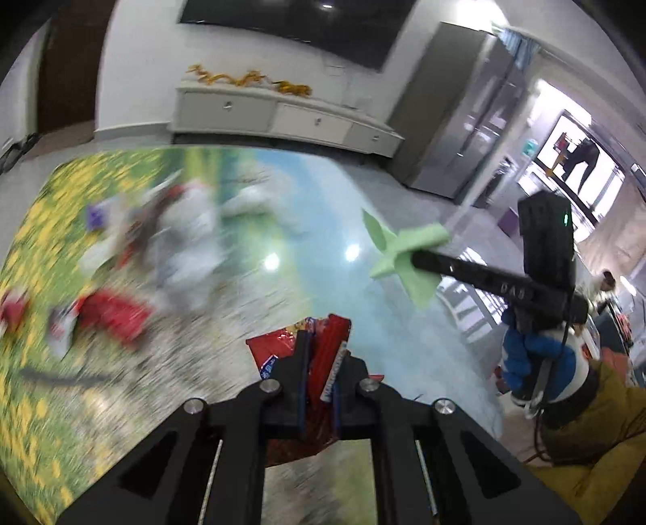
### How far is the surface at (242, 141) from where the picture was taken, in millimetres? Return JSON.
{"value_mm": 1494}

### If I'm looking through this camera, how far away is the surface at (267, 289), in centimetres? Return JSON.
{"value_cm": 23.7}

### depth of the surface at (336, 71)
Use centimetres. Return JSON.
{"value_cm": 143.2}

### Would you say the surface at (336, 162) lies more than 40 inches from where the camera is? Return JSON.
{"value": true}

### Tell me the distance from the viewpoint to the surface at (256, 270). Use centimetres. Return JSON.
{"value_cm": 24.7}

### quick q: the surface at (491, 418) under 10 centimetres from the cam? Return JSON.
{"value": false}

